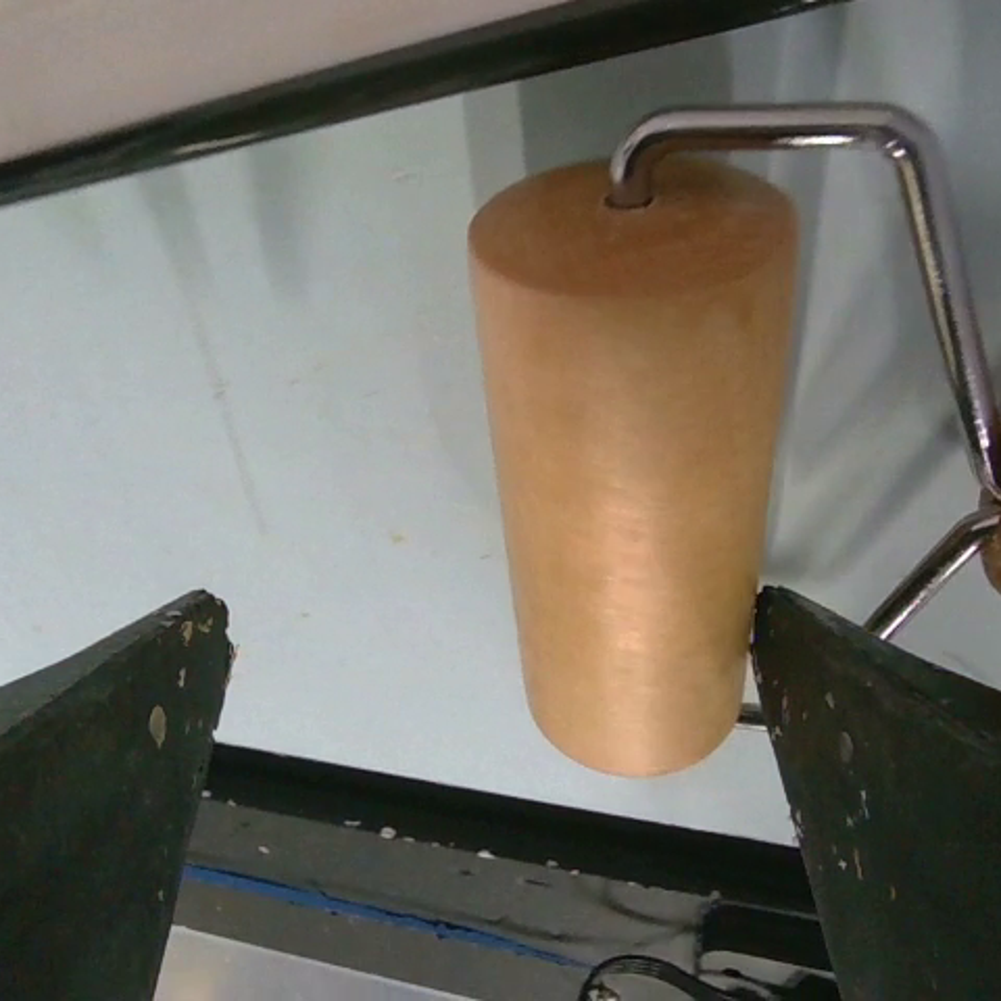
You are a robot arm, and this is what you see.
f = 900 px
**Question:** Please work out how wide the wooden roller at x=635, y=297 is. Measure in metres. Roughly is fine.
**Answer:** About 0.04 m

